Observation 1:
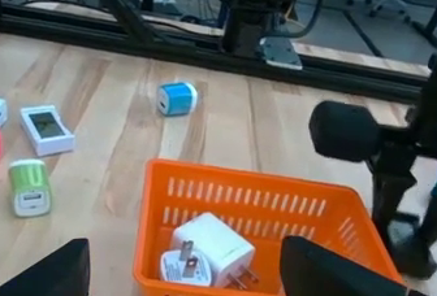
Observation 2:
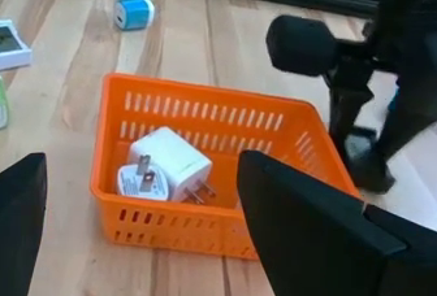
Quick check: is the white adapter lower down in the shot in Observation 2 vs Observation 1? No.
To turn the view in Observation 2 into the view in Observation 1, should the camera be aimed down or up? Up.
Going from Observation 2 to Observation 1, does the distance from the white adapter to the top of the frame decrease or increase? Increase.
